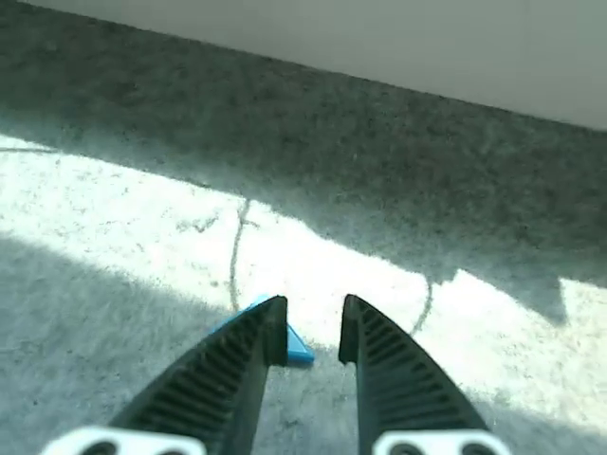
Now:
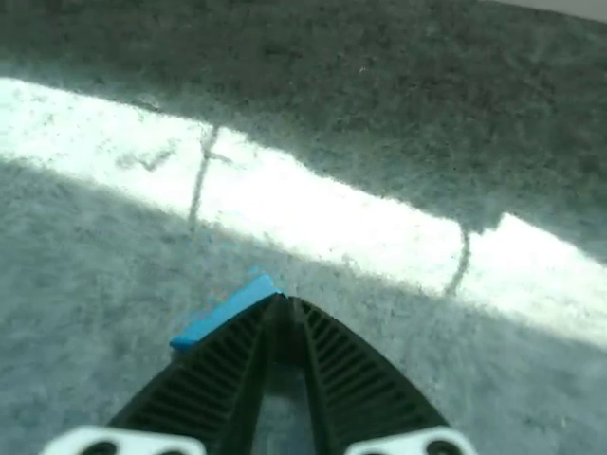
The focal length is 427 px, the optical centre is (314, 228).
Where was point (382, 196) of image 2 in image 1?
[369, 255]
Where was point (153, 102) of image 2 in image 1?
[201, 179]
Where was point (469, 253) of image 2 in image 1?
[431, 299]
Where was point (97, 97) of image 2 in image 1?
[159, 174]
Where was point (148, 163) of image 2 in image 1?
[199, 227]
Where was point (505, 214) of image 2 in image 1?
[459, 270]
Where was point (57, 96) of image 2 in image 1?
[130, 173]
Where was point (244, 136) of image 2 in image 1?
[268, 206]
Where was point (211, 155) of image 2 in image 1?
[245, 222]
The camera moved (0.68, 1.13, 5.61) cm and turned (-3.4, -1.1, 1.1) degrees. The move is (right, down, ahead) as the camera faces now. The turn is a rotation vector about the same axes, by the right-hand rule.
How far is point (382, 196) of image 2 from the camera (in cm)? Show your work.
In image 1: (369, 255)
Lens distortion: small
Without the rotation = (369, 255) rotated by (3.4, 1.1, -1.1) degrees = (378, 229)
Parallax in y = 229 - 196 = 33 px
Pixels from centre = 229 - 228 = 1 px
Depth = (focal length * move down - pixels from centre * move ahead) / parallax = (427 * 1.13 - 1 * 5.61) / 33 = (482.51 - 5.61) / 33 = 476.9 / 33 = 14.5 cm
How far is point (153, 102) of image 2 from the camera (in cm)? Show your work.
In image 1: (201, 179)
Lens distortion: small
Without the rotation = (201, 179) rotated by (3.4, 1.1, -1.1) degrees = (208, 156)
Parallax in x = 208 - 153 = 55 px
Pixels from centre = 208 - 314 = -106 px
Depth = (focal length * move right - pixels from centre * move ahead) / parallax = (427 * 0.68 - (-106) * 5.61) / 55 = (290.36 - (-594.66)) / 55 = 885.02 / 55 = 16.1 cm
